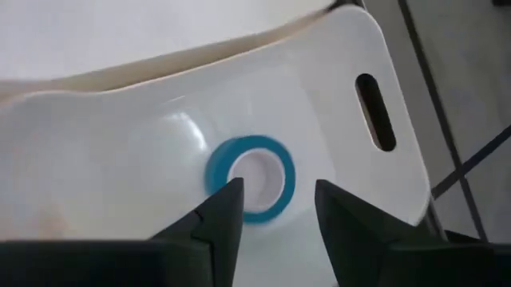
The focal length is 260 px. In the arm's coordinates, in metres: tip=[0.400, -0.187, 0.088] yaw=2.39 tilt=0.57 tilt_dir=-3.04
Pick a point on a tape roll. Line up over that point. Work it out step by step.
Tape roll: at (249, 178)
Where the gripper would land: (222, 176)
Error right in the image ≈ 0.013 m
Error up in the image ≈ 0.000 m
Image right, in the arm's axes = (cos(yaw), sin(yaw)) = (cos(2.39), sin(2.39)) = (-0.731, 0.683)
Image up, in the arm's axes = (-sin(yaw), cos(yaw)) = (-0.683, -0.731)
Move = error right · image right + error up · image up = 0.013 · (-0.731, 0.683) + 0.000 · (-0.683, -0.731) = (-0.010, 0.009) m
Target = tip + move = (0.400, -0.187) + (-0.010, 0.009) = (0.390, -0.178) m
Distance to move = √((-0.010)² + 0.009²) = 0.013 m
Lined up before the move (within 0.02 m)? 0.013 < 0.02, so yes
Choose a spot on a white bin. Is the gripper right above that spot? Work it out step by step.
White bin: at (104, 151)
Where the gripper would land: (222, 176)
Error right in the image ≈ -0.077 m
Error up in the image ≈ 0.017 m
Image right, in the arm's axes = (cos(yaw), sin(yaw)) = (cos(2.39), sin(2.39)) = (-0.731, 0.683)
Image up, in the arm's axes = (-sin(yaw), cos(yaw)) = (-0.683, -0.731)
Move = error right · image right + error up · image up = -0.077 · (-0.731, 0.683) + 0.017 · (-0.683, -0.731) = (0.045, -0.065) m
Target = tip + move = (0.400, -0.187) + (0.045, -0.065) = (0.445, -0.252) m
Distance to move = √(0.045² + (-0.065)²) = 0.079 m
Lined up (within 0.02 m)? 0.079 ≥ 0.02, so no
